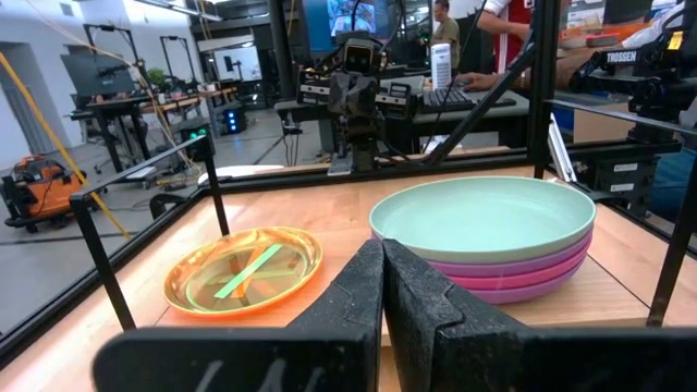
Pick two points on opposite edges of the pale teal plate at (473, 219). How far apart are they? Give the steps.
Actual span: about 19.4 cm
Edges: (370, 219), (592, 219)
Span in pixels = 592 - 370 = 222 px
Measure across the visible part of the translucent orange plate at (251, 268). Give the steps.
Actual span: about 15.4 cm
Edges: (167, 298), (321, 247)
Span in pixels = sqrt((321 - 167)^2 + (298 - 247)^2) = 162 px
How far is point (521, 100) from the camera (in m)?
0.901
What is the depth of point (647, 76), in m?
0.771
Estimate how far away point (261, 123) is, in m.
4.959
